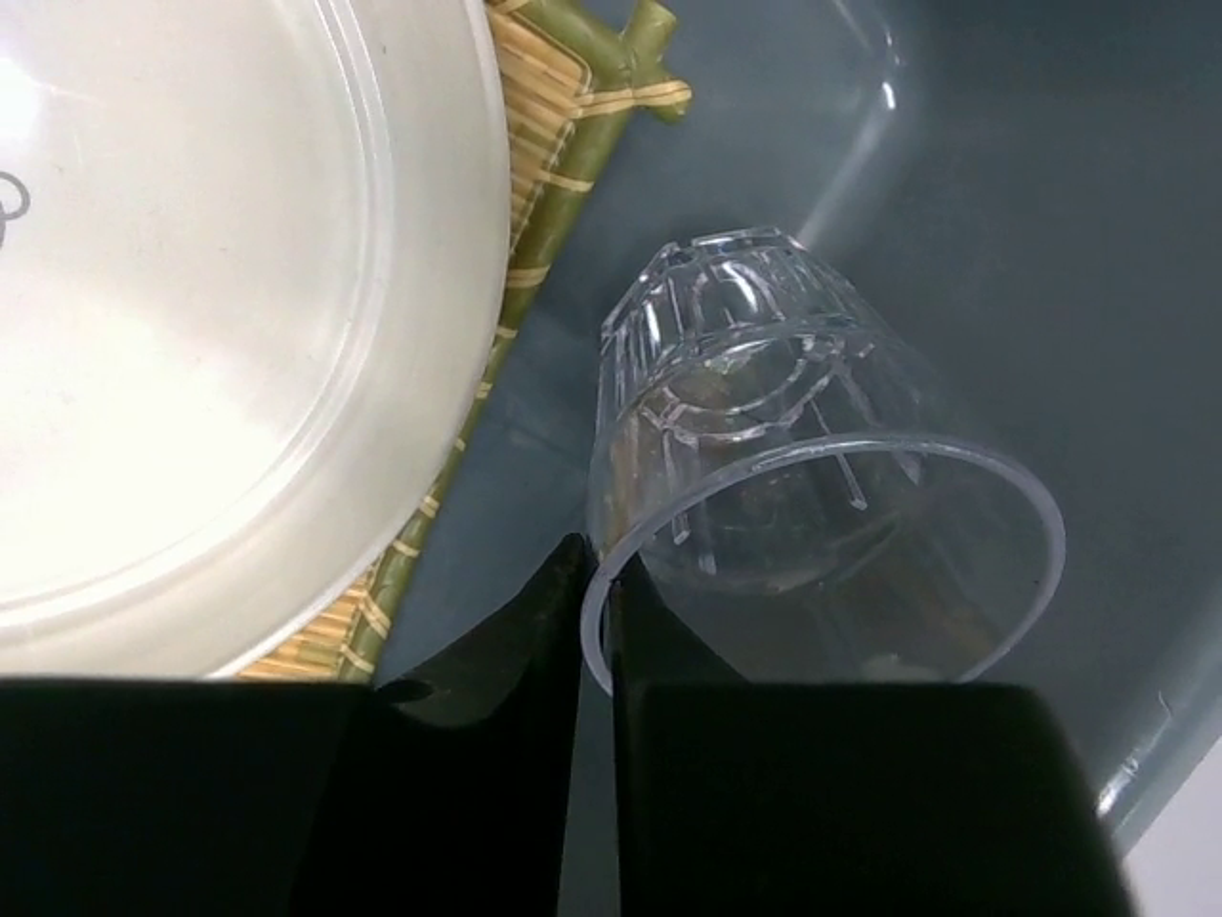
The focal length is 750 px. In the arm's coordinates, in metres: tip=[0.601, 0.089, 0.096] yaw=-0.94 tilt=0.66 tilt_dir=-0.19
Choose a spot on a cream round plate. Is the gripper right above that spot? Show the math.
Cream round plate: pixel (256, 190)
Going straight down, the gripper lands at: (488, 433)
Error right in the picture: about -0.046 m
Error up in the picture: about 0.067 m
Picture right, in the arm's axes = (cos(yaw), sin(yaw)) = (cos(-0.94), sin(-0.94)) = (0.590, -0.808)
Picture up, in the arm's axes = (-sin(yaw), cos(yaw)) = (0.808, 0.590)
Move = error right * picture right + error up * picture up = -0.046 * (0.590, -0.808) + 0.067 * (0.808, 0.590) = (0.027, 0.077) m
Target = tip + move = (0.601, 0.089) + (0.027, 0.077) = (0.628, 0.166) m
Length of the move = sqrt(0.027^2 + 0.077^2) = 0.082 m
Lined up (within 0.02 m)? 0.082 >= 0.02, so no
